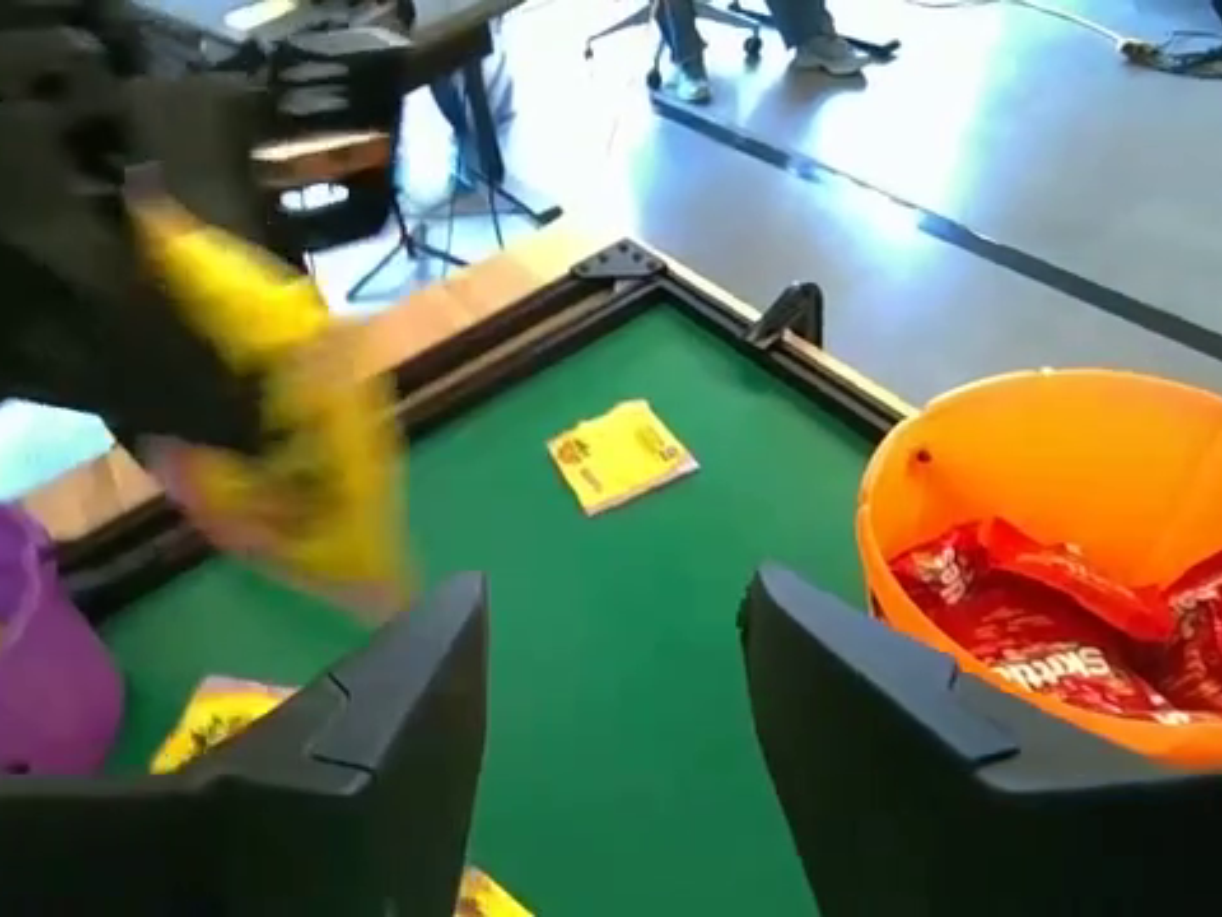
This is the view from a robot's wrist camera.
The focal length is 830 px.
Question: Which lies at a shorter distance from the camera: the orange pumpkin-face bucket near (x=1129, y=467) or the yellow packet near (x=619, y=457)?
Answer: The orange pumpkin-face bucket

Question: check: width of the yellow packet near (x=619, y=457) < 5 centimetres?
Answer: No

